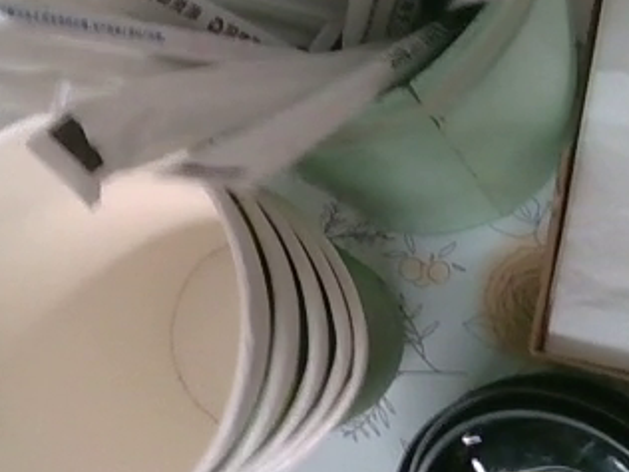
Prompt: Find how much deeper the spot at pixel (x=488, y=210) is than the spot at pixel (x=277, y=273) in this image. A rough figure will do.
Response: Around 0.12 m.

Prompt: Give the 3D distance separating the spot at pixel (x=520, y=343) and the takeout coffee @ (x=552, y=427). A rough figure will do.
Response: Around 0.06 m.

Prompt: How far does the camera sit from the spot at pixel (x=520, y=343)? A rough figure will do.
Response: Around 0.29 m.

